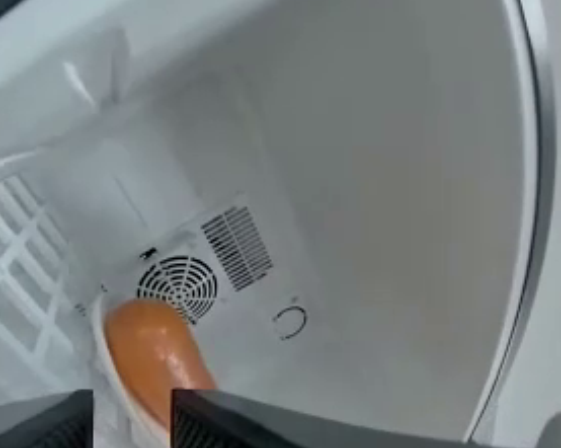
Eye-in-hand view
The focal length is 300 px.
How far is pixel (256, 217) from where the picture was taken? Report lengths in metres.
0.295 metres.
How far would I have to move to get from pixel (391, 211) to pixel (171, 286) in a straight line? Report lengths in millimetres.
193 millimetres.
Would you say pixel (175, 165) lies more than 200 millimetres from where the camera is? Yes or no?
Yes.
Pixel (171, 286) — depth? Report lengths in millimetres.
270 millimetres.
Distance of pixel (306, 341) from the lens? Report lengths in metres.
0.384 metres.
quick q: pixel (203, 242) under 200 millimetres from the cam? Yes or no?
No.
